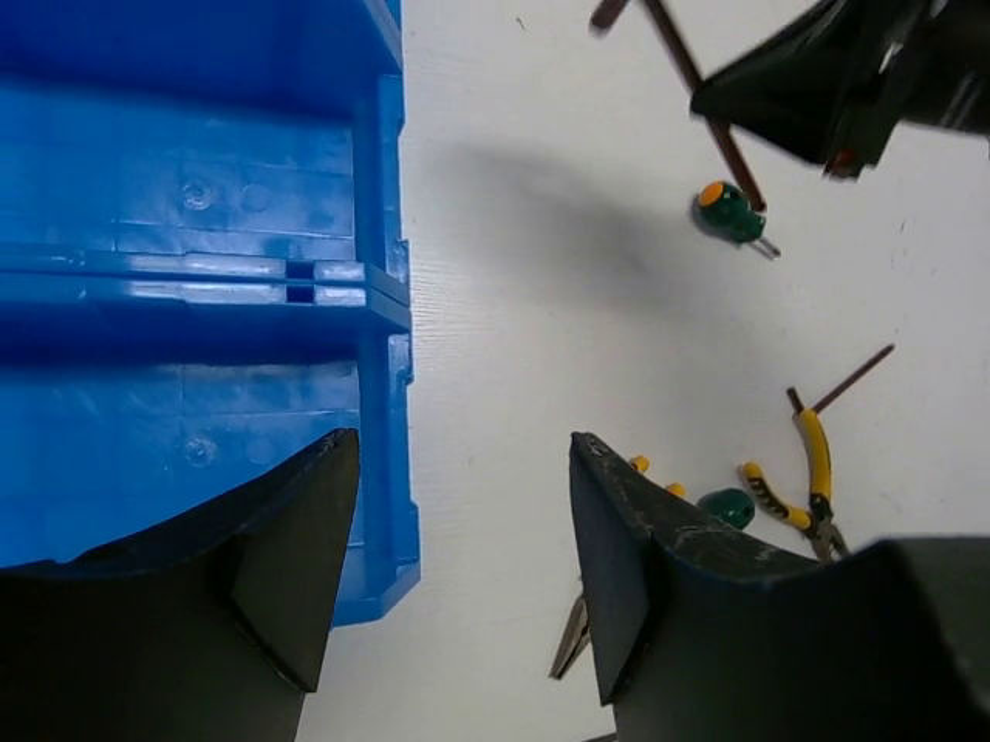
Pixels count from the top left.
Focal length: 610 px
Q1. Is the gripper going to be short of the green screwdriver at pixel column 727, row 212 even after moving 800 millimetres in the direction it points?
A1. No.

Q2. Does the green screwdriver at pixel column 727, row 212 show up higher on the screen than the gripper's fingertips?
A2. Yes.

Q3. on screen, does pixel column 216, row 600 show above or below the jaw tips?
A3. Below.

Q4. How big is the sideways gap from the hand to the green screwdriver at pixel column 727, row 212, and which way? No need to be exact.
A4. 199 millimetres right.

